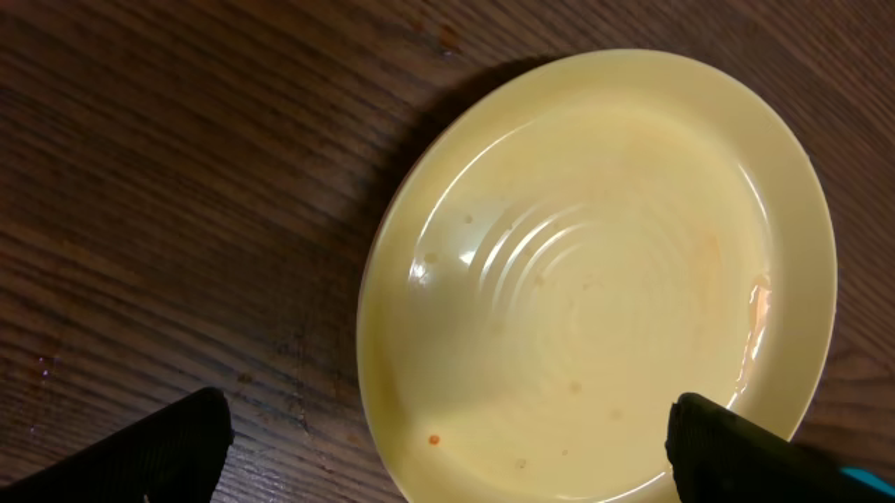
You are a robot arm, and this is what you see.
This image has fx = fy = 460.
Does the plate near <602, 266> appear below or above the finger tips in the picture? above
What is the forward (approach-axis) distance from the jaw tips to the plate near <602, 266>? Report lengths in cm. about 8.3 centimetres
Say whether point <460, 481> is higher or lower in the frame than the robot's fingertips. lower
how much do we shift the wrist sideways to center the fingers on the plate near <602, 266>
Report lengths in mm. 59 millimetres to the right
